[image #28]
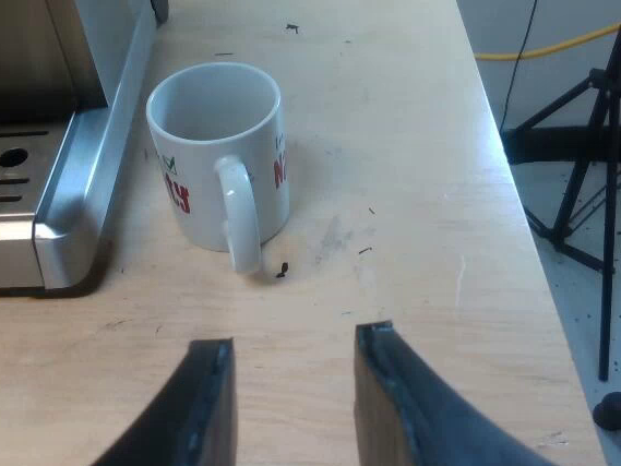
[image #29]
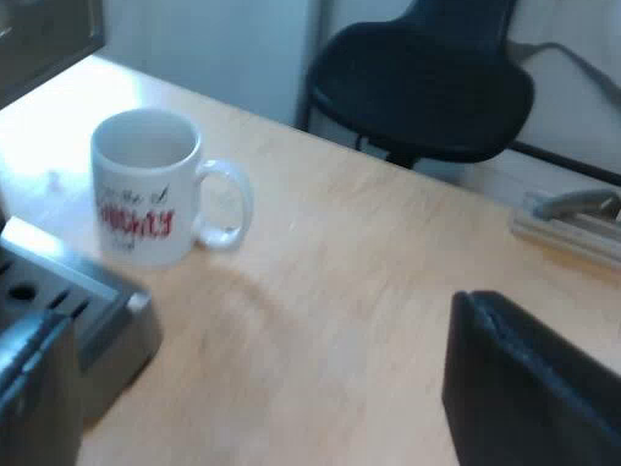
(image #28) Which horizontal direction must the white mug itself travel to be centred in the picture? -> Right.
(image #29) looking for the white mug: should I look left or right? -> Left.
